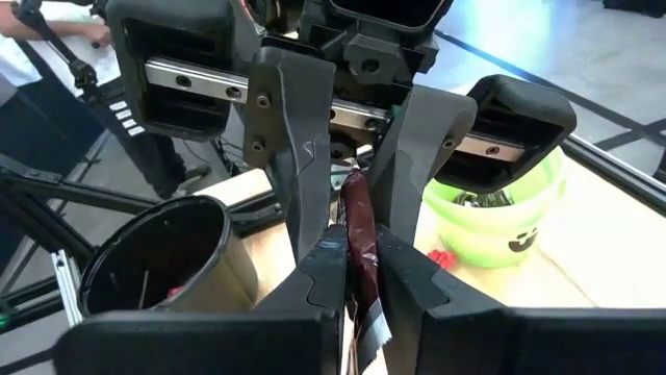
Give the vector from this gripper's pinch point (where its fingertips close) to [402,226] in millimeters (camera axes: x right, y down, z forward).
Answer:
(14, -5, 8)

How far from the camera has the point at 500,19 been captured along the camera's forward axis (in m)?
3.172

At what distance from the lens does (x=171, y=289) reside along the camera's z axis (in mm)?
483

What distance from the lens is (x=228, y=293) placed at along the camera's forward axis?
0.382 metres

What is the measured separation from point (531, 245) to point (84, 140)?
3724 mm

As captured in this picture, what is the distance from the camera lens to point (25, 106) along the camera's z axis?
2665 millimetres

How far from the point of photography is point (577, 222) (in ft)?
1.354

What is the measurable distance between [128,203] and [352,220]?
1.571ft

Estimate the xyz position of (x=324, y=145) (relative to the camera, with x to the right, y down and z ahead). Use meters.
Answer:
(-0.002, -0.015, 0.123)

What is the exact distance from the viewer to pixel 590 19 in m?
2.659

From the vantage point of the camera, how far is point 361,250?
0.094 metres

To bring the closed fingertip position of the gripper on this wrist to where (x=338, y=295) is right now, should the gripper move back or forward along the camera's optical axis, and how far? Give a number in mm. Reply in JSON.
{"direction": "back", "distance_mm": 45}

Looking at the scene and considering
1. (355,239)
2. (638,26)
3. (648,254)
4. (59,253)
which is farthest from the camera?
(638,26)

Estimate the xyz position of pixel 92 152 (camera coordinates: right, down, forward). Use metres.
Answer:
(-2.221, -0.312, 3.127)

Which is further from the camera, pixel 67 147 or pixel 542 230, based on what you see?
pixel 67 147

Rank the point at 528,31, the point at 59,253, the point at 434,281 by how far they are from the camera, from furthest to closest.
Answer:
the point at 528,31
the point at 59,253
the point at 434,281

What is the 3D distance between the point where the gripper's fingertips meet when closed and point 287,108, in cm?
5.5

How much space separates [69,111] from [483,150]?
375.5 cm

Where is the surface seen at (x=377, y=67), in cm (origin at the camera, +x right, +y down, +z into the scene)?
(2.0, -5.2, 14.8)

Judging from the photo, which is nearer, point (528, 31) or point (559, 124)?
point (559, 124)

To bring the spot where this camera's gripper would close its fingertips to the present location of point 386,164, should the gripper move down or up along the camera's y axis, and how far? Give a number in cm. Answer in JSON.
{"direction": "up", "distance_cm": 2.7}

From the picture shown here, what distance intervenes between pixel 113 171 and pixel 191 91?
326.2 cm

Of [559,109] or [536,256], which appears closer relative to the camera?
[559,109]

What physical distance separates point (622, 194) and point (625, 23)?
295.1 centimetres

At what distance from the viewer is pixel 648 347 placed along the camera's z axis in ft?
0.119

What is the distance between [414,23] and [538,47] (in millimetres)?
3039

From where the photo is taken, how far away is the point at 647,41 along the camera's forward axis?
2201mm
